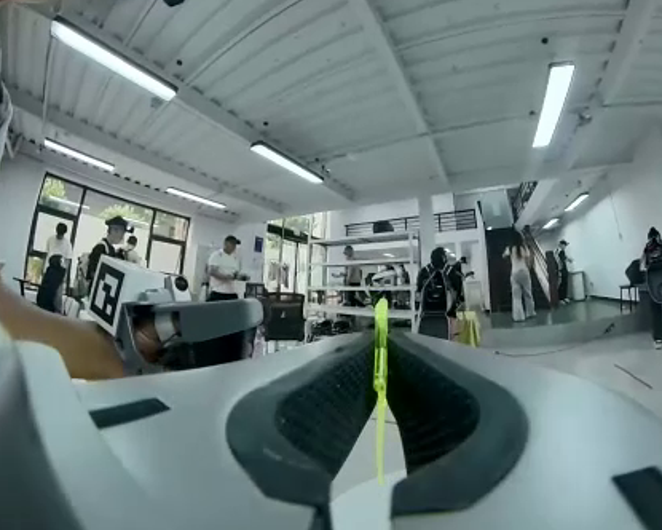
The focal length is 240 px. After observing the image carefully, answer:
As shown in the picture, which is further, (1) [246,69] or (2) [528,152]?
(2) [528,152]

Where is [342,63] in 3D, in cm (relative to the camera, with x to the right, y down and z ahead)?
(2.3, -173.6, 165.3)

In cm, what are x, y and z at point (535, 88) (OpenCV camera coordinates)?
(200.5, -170.8, 143.8)

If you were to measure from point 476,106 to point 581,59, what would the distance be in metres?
1.203

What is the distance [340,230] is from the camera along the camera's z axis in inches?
257.41

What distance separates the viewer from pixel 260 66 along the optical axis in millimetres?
1750

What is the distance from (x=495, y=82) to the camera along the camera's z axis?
1529 millimetres

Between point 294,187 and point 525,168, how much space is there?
4.173 metres

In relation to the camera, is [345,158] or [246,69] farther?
[345,158]

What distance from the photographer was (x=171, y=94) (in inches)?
65.50

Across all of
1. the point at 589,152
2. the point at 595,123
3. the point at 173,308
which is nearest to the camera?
the point at 173,308

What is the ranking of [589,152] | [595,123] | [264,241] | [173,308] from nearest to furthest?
[173,308], [595,123], [589,152], [264,241]

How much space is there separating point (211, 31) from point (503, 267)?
23.761 ft

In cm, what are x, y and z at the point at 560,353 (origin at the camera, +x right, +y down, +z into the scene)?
(300.3, 140.8, 239.2)

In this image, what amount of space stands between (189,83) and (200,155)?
1.570m

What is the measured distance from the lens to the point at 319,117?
96.37 inches

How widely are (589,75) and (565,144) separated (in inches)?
56.67

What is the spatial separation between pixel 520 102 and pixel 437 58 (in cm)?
116.8

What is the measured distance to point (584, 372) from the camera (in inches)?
68.12

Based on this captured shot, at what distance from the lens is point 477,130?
2.289 m

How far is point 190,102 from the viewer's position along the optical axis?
6.855 ft

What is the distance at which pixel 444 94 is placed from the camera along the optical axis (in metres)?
1.871

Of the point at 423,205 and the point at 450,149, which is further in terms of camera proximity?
the point at 423,205
